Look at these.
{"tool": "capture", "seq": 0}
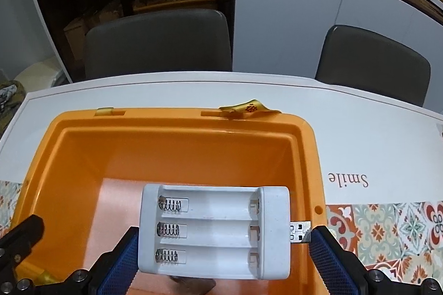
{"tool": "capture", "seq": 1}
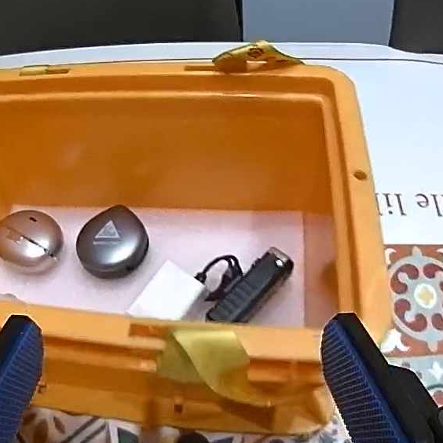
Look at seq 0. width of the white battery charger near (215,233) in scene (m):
0.05
